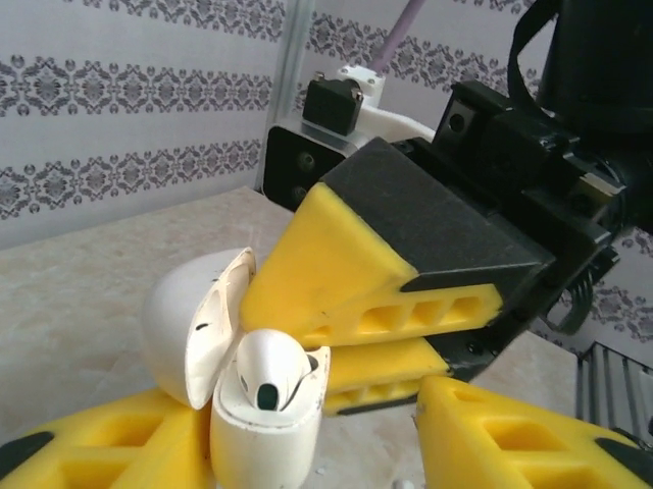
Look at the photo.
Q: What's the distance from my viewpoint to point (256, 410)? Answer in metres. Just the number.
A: 0.069
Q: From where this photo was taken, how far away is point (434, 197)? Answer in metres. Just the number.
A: 0.102
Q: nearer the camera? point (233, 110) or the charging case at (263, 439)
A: charging case at (263, 439)
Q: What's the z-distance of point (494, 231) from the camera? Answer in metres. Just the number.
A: 0.096
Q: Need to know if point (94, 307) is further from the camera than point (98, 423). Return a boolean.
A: true
